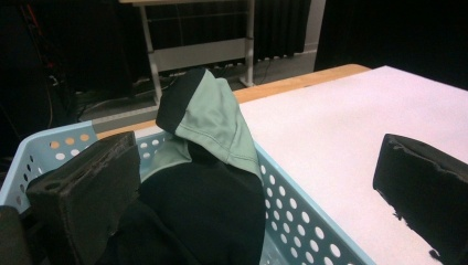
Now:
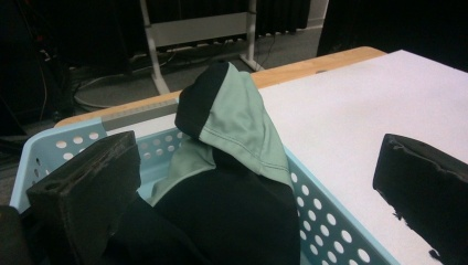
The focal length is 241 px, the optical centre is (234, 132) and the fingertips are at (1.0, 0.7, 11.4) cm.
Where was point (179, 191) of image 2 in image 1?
[156, 179]
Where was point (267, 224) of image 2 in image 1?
[232, 206]
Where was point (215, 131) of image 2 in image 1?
[190, 127]
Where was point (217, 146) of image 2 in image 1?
[190, 138]
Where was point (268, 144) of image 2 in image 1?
[239, 138]
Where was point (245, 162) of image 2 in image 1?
[214, 152]
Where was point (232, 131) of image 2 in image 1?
[204, 126]
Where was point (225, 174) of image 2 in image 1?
[199, 165]
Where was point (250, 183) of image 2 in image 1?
[220, 173]
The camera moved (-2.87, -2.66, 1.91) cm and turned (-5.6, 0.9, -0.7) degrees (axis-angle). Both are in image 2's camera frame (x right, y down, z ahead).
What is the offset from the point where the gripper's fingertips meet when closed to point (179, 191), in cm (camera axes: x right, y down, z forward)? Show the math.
Match in image 1: (156, 179)
Lens distortion: small
Corrected for the turn = (156, 179) rotated by (5.6, -0.9, 0.7) degrees = (152, 154)
Disparity in y = 154 - 191 = -37 px
Pixels from centre = 154 - 132 = 22 px
Depth = (focal length * move down - pixels from centre * move ahead) / disparity = (241 * (-2.66) - 22 * 1.91) / (-37) = (-641.06 - 42.02) / (-37) = -683.08 / (-37) = 18.5 cm
Right of the camera = (x - centre x) * depth / focal length = (179 - 234) * 18.5 / 241 = -4.2 cm
Down from the camera = (y - centre y) * depth / focal length = (191 - 132) * 18.5 / 241 = 4.5 cm
Offset = (right, down, depth) - fingertips = (-4.2, 4.5, 18.5) - (1.0, 0.7, 11.4) = (-5.2, 3.8, 7.1) cm
Between the fingers? no
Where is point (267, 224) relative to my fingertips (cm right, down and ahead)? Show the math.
Match in image 1: (232, 206)
Lens distortion: small
Corrected for the turn = (232, 206) rotated by (5.6, -0.9, 0.7) degrees = (228, 181)
Disparity in y = 181 - 224 = -43 px
Pixels from centre = 181 - 132 = 49 px
Depth = (focal length * move down - pixels from centre * move ahead) / disparity = (241 * (-2.66) - 49 * 1.91) / (-43) = (-641.06 - 93.59) / (-43) = -734.65 / (-43) = 17.1 cm
Right of the camera = (x - centre x) * depth / focal length = (267 - 234) * 17.1 / 241 = 2.3 cm
Down from the camera = (y - centre y) * depth / focal length = (224 - 132) * 17.1 / 241 = 6.5 cm
Offset = (right, down, depth) - fingertips = (2.3, 6.5, 17.1) - (1.0, 0.7, 11.4) = (1.3, 5.8, 5.7) cm
Between the fingers? no
